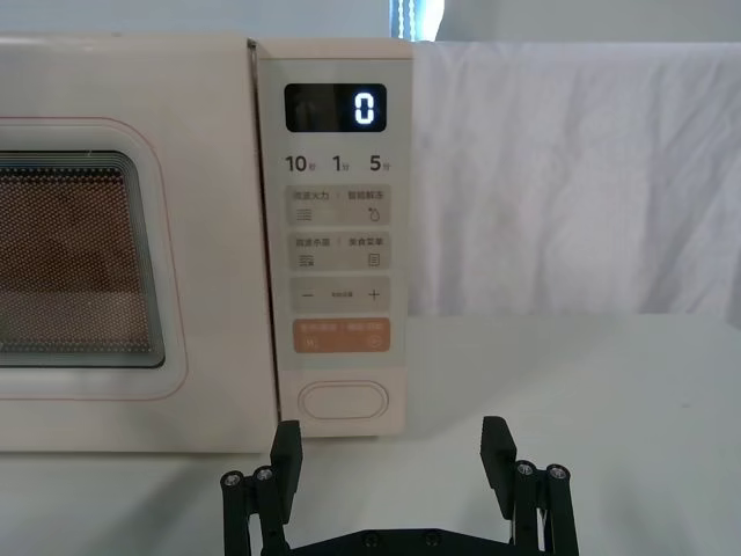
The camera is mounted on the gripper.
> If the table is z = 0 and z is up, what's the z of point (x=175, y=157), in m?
0.191
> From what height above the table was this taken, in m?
0.213
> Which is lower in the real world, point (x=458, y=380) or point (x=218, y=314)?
point (x=458, y=380)
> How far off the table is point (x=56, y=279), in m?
0.122
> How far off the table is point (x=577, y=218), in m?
0.095
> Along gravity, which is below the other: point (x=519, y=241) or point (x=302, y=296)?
point (x=519, y=241)
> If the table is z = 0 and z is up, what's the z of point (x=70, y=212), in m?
0.161
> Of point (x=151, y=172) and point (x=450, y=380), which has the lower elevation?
point (x=450, y=380)
